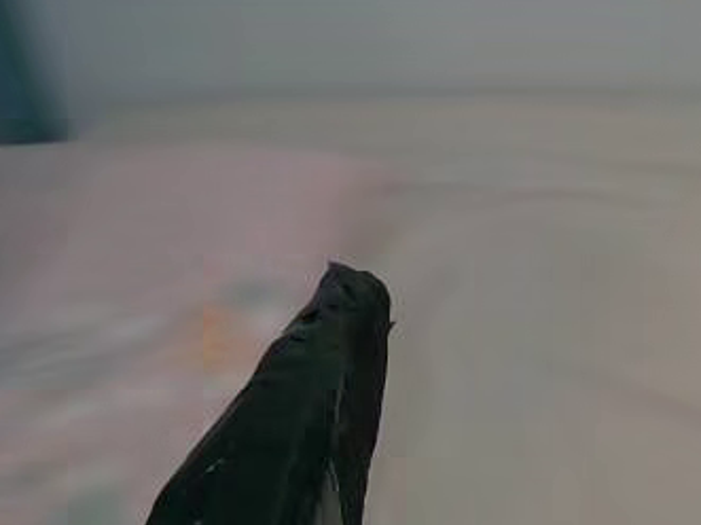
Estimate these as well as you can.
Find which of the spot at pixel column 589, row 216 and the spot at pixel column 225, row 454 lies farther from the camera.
spot at pixel column 589, row 216
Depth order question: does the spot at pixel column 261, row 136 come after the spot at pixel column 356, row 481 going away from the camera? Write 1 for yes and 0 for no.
1
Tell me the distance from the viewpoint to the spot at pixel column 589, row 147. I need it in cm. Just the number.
92.5
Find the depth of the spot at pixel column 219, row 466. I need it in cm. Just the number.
7.2
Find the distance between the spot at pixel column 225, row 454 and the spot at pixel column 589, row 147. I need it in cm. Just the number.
90.5
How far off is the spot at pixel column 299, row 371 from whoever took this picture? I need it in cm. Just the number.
8.1
